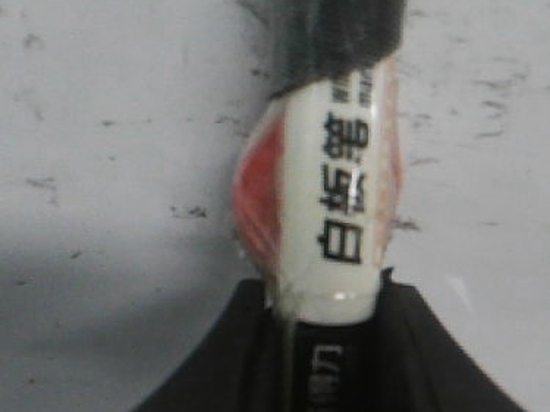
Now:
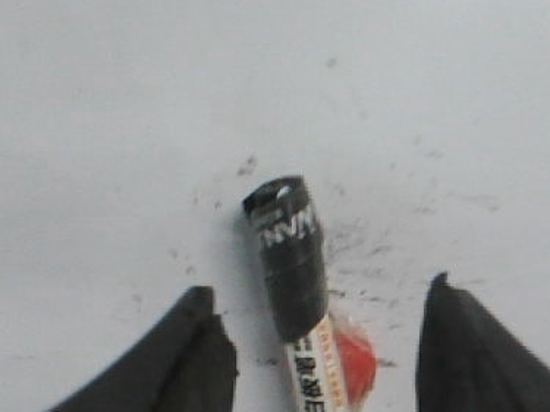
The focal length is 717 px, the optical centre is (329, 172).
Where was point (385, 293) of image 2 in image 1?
[403, 105]
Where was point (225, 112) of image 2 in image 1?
out of view
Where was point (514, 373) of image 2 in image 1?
on the gripper
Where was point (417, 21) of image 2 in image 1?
out of view
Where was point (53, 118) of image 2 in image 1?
out of view
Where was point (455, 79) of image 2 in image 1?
out of view
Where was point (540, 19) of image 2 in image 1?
out of view
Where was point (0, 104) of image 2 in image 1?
out of view
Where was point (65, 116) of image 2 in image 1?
out of view
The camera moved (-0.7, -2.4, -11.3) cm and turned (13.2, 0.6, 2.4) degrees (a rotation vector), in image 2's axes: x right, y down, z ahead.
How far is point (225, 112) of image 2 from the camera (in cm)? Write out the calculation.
Same point in image 1: out of view, so can't triangulate
Depth ≈ 22.6 cm
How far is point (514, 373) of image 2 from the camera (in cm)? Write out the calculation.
Same point in image 1: it moves with the camera, so can't triangulate
Depth ≈ 9.2 cm
